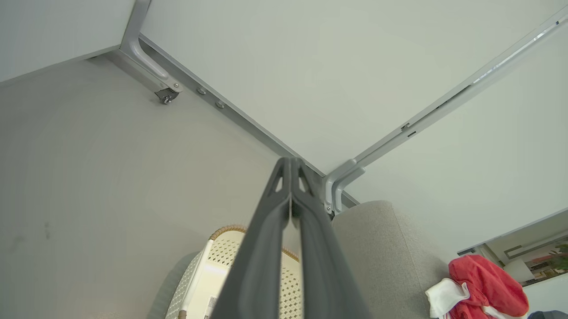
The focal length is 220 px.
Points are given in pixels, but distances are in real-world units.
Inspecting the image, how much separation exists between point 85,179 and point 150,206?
0.468 feet

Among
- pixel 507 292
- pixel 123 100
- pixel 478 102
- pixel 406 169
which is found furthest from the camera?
pixel 406 169

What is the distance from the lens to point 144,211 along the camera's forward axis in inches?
19.51

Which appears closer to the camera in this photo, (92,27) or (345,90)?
(92,27)

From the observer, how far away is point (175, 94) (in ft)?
2.307

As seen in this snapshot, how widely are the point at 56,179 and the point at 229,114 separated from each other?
0.594 meters

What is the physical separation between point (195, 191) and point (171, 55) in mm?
499

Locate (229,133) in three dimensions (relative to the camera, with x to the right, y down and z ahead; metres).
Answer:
(-0.216, -0.071, 0.864)

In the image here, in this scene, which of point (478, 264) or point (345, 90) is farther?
point (345, 90)

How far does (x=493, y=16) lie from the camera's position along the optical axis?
0.608 m

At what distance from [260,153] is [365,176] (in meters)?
0.502

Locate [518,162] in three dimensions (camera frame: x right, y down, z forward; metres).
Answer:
(1.022, 0.052, 0.900)

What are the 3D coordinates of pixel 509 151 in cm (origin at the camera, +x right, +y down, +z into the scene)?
(94.8, 0.3, 87.2)

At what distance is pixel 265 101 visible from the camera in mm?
835

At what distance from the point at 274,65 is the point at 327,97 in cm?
22.5

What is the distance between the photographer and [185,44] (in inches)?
28.84

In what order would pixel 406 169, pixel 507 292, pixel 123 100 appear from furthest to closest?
pixel 406 169 → pixel 123 100 → pixel 507 292

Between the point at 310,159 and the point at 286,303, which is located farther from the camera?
the point at 310,159

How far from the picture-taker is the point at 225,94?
829 mm

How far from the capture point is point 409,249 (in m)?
0.544

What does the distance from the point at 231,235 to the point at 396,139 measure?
29.38 inches

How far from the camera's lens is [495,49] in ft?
2.167

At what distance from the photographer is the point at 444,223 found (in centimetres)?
116.9
